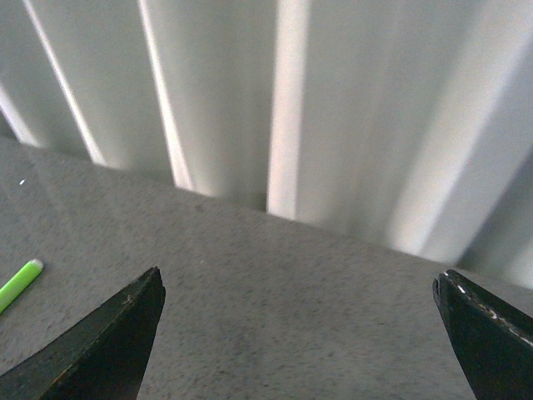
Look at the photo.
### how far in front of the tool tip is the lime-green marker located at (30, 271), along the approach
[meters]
roughly 0.209 metres

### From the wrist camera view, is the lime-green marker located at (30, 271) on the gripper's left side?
yes

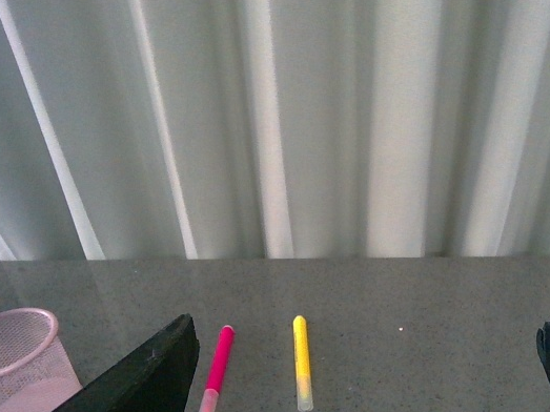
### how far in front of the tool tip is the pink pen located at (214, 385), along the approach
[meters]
roughly 0.221 metres

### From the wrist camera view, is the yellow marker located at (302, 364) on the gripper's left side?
yes

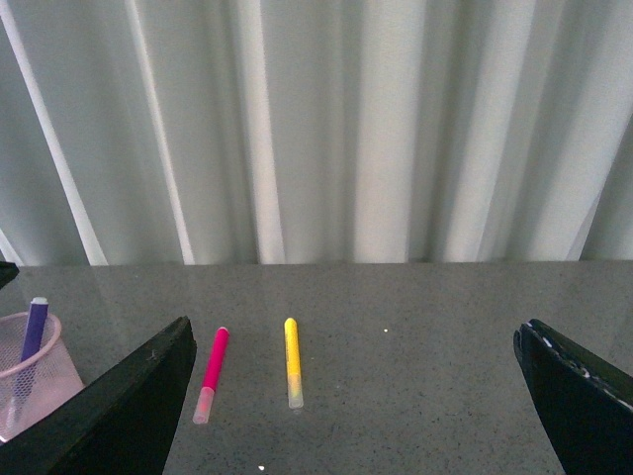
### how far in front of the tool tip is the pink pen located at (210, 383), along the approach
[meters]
roughly 0.220 metres

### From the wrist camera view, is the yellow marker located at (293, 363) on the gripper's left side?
yes

